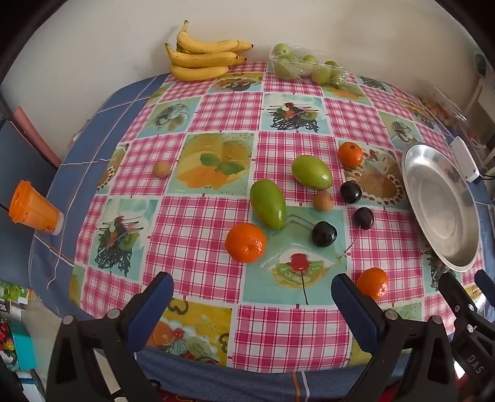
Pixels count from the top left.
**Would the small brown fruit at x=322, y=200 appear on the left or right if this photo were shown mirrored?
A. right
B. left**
B.

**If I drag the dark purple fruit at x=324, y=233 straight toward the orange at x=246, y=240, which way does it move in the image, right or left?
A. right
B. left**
B.

